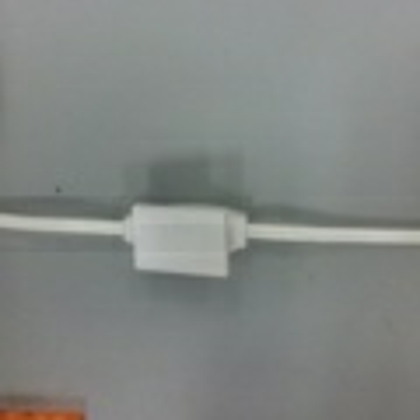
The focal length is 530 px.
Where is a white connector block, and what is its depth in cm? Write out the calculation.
Position in the image: (173, 239)
Edges: (127, 237), (242, 243)
Apparent span = √((242 - 127)² + (243 - 237)²) = 115 px
Actual span ≈ 5.3 cm
Distance from the camera = focal length × actual span / apparent span = 530 × 5.3 / 115 = 24.4 cm
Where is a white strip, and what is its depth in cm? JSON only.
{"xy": [299, 232], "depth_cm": 25.0}
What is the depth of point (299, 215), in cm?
25.7
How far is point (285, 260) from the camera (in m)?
0.264
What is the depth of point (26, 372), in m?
0.287
